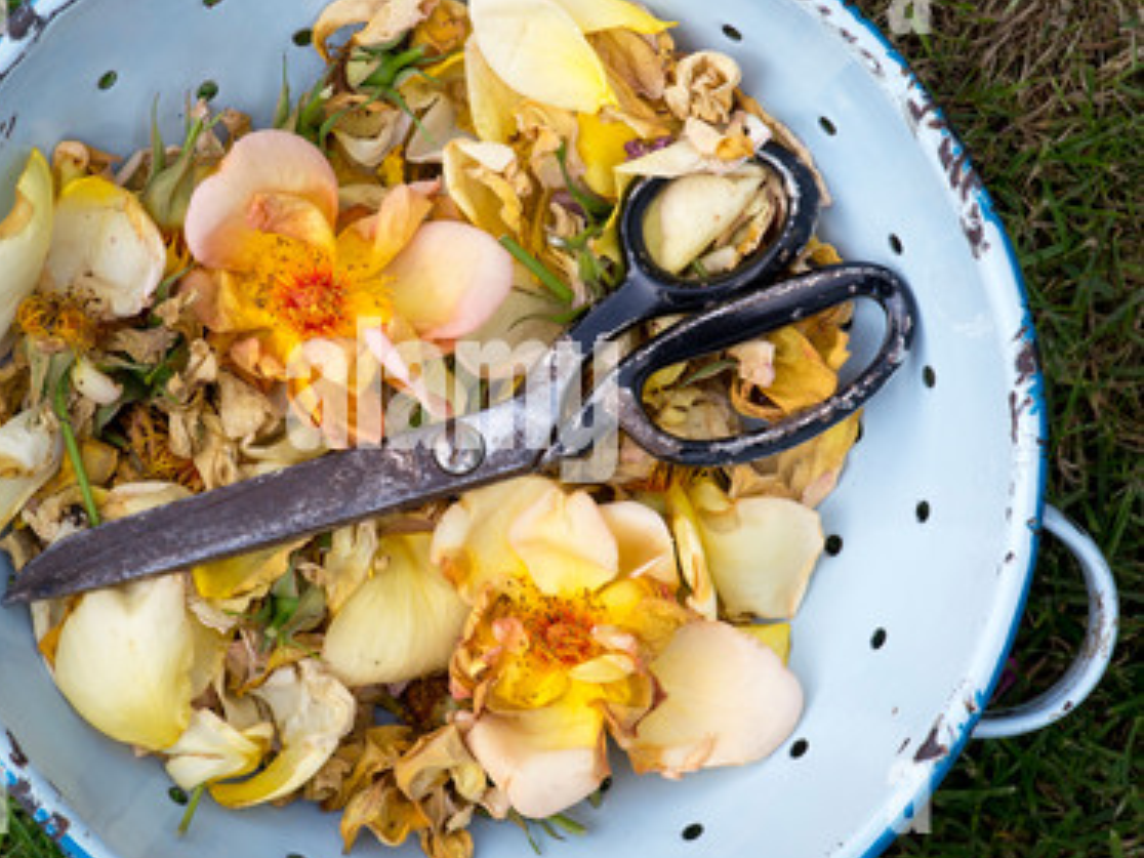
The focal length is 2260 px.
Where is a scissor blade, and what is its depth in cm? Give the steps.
Pixel: (250, 518)
Edges: (10, 585), (533, 456)
Span in the image = √((533 - 10)² + (585 - 456)²) = 539 px
Physical span ≈ 13.8 cm
Depth = focal length · physical span / span in the image = 2260 · 13.8 / 539 = 57.9 cm
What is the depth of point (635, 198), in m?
0.596
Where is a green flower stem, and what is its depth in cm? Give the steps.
Pixel: (72, 447)
Edges: (59, 376), (93, 524)
Span in the image = √((93 - 59)² + (524 - 376)²) = 152 px
Physical span ≈ 3.9 cm
Depth = focal length · physical span / span in the image = 2260 · 3.9 / 152 = 58.0 cm
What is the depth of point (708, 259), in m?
0.597
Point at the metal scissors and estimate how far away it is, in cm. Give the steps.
Pixel: (527, 410)
Edges: (4, 601), (884, 269)
Span in the image = √((884 - 4)² + (601 - 269)²) = 941 px
Physical span ≈ 24.0 cm
Depth = focal length · physical span / span in the image = 2260 · 24.0 / 941 = 57.6 cm
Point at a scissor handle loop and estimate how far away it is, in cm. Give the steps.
Pixel: (742, 330)
Edges: (564, 441), (911, 302)
Span in the image = √((911 - 564)² + (441 - 302)²) = 374 px
Physical span ≈ 9.6 cm
Depth = focal length · physical span / span in the image = 2260 · 9.6 / 374 = 58.0 cm
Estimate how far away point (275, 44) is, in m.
0.627
